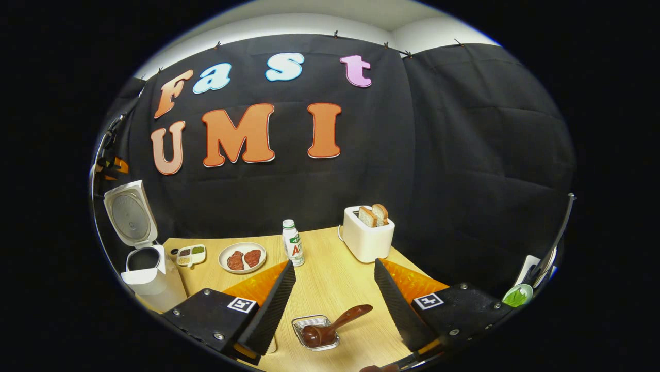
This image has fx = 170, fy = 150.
Is the spot at (422,98) in front of the spot at (304,66), as seen from the camera? Write 1 for yes and 0 for no.
0

Which one is farther, camera-wise: the spot at (242,265) or the spot at (445,163)?
spot at (445,163)

I want to know how far the spot at (348,77) is from the camera. (in centimetres)
67.1

Taking depth into account, what's the distance between the spot at (445,163) and the spot at (348,77)? (in centimetres)
71.1

Ranking the spot at (315,290) and the spot at (364,238) by distance from the camera, which comes out farther?
spot at (364,238)

What's the length of the vector from the spot at (242,265) to the spot at (422,98)? (in centimetres)
129.5

